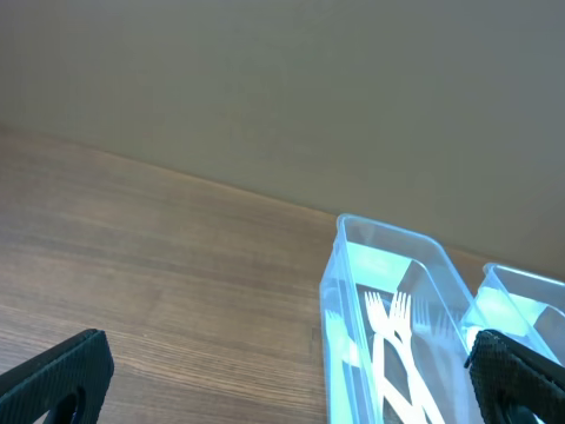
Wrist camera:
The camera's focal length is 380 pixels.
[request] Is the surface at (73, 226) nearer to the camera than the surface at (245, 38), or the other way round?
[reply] The surface at (73, 226)
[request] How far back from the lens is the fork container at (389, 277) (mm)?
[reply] 480 mm
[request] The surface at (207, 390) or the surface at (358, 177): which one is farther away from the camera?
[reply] The surface at (358, 177)
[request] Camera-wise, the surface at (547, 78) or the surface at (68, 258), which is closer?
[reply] The surface at (68, 258)
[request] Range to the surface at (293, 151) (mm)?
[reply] 619 mm
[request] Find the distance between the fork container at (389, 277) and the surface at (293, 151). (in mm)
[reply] 256 mm
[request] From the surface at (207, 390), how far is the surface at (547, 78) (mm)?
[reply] 605 mm
